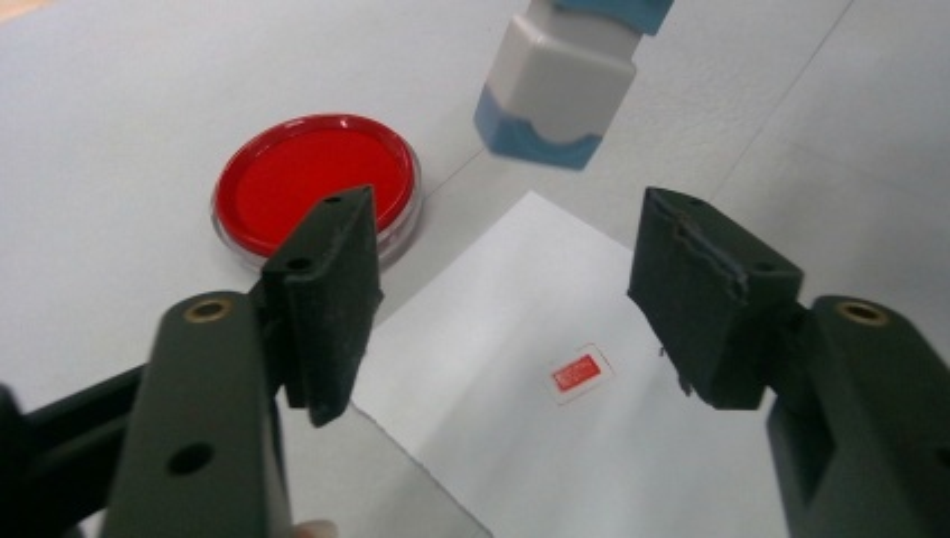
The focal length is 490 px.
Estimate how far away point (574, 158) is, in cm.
10.5
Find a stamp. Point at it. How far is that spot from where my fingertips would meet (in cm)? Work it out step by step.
Where the fingertips would meet: at (496, 248), depth ~ 10.8 cm
Stamp: at (559, 84), depth ~ 9.3 cm
Ahead = object depth - fingertip depth = 9.3 - 10.8 = -1.5 cm
Right of the fingertips ~ 1.1 cm
Down from the fingertips ~ -3.1 cm
Total distance = sqrt(ahead**2 + right**2 + down**2) = sqrt((-1.5)**2 + 1.1**2 + (-3.1)**2) = 3.6 cm
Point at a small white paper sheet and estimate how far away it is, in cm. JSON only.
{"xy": [527, 393], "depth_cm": 15.0}
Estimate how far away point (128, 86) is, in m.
0.25
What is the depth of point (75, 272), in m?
0.18
